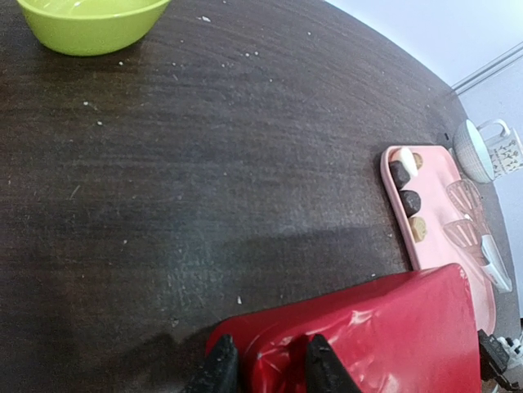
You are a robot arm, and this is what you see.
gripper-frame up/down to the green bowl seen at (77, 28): 13.1 cm up
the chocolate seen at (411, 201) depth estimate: 24.7 cm
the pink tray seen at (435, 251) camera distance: 27.5 cm
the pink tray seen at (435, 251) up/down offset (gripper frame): 7.6 cm down
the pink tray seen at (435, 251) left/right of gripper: Right
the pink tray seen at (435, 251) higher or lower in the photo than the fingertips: Higher
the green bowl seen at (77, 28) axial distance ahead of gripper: 6.9 cm
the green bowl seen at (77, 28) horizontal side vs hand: Left
